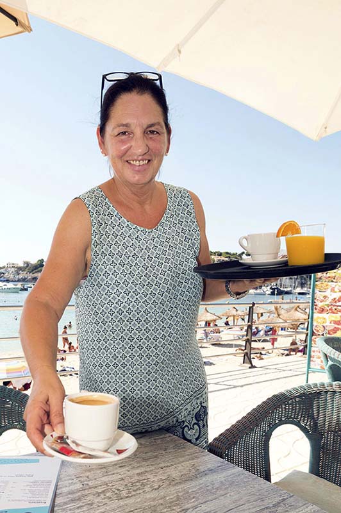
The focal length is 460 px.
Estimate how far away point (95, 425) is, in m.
0.824
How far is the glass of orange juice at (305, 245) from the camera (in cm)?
152.1
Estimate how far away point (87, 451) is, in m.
0.811
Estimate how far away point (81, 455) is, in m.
0.833
